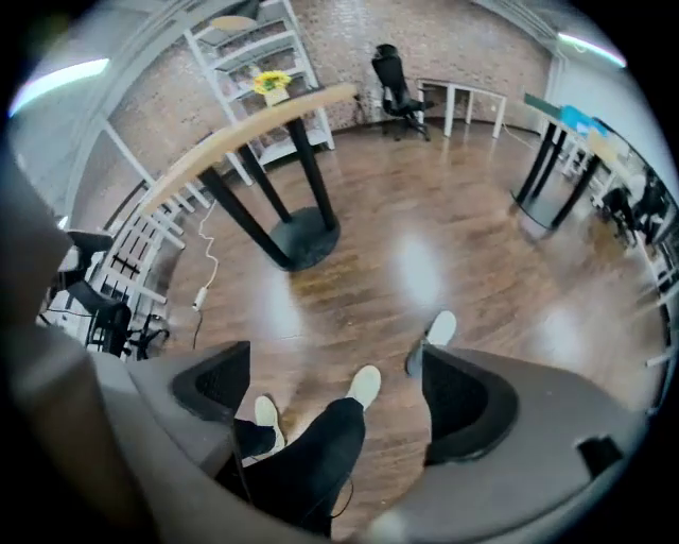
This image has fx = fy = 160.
Give me the range from the camera to the slipper @ (437, 330).
Answer:
66.0 cm.
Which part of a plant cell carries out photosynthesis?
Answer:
The chloroplast
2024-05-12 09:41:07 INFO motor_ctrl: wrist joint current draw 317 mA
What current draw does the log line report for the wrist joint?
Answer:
The log line reports a current draw of 317 mA.
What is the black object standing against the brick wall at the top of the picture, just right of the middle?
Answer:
It is a black office chair with a high back.
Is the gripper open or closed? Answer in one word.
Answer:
Open
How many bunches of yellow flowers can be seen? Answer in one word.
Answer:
One
